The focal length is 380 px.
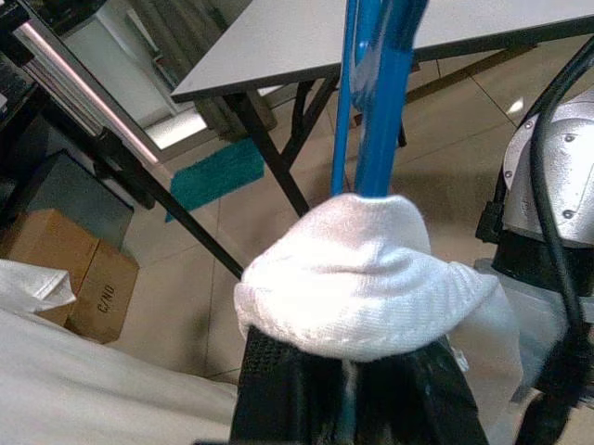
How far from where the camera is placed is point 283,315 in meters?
0.06

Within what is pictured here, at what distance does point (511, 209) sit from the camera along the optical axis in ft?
0.72

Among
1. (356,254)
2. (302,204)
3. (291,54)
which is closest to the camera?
(356,254)

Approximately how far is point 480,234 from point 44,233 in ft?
4.10

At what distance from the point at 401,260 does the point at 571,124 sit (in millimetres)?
202

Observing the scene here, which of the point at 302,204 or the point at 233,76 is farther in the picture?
the point at 302,204

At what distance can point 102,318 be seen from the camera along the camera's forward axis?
1.25 meters

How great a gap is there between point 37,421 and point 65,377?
0.222 feet

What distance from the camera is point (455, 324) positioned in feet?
0.21

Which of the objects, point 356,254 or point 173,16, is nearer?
point 356,254

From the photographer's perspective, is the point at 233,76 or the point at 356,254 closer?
the point at 356,254

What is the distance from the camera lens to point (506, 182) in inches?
9.20

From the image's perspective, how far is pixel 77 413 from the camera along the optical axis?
0.54 metres

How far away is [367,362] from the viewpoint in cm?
6.2

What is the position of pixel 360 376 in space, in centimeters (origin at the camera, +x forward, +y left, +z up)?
(6.2, -1.0, -2.6)

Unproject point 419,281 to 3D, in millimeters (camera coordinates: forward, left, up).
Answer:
(62, -20, -10)

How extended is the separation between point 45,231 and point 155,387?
2.371ft

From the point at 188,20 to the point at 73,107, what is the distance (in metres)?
0.95

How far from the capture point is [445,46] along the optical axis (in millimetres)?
369

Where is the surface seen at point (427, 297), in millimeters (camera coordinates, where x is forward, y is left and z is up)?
(62, -21, -12)

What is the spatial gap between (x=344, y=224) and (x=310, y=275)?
0.01 meters

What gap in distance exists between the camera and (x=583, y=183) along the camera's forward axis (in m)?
0.19

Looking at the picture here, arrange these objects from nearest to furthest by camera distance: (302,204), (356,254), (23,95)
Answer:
(356,254) < (302,204) < (23,95)
